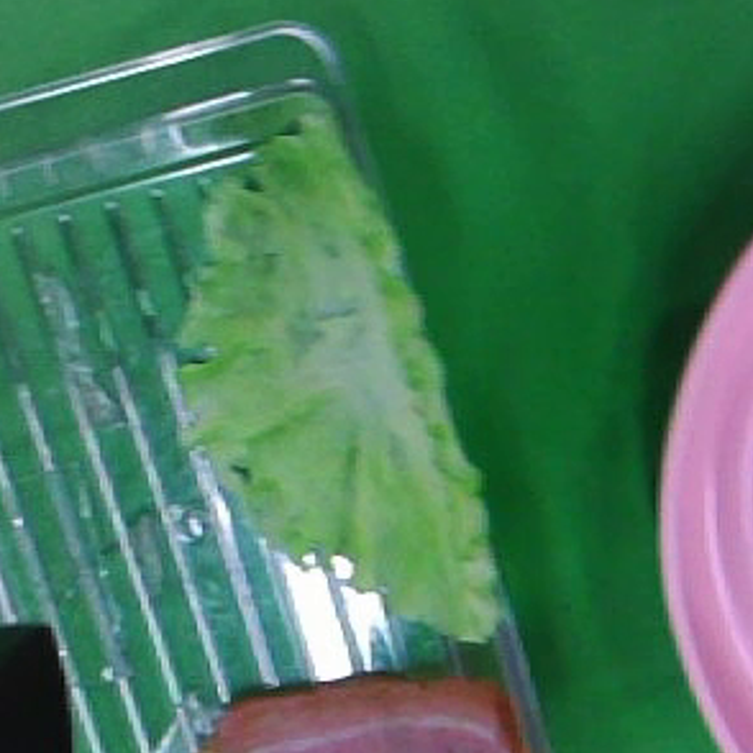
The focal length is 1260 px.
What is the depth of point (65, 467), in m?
0.299
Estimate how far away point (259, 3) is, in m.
0.287
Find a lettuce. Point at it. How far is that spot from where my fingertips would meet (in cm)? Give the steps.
Where the fingertips would meet: at (483, 706), depth: about 12.1 cm
Lettuce: at (316, 377), depth: about 29.4 cm
Forward = object depth - fingertip depth = 29.4 - 12.1 = 17.3 cm
Right of the fingertips: about -3.9 cm
Down from the fingertips: about -3.1 cm
Straight-line distance = sqrt(forward^2 + right^2 + down^2) = sqrt(17.3^2 + (-3.9)^2 + (-3.1)^2) = 18.0 cm
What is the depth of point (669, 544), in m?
0.274
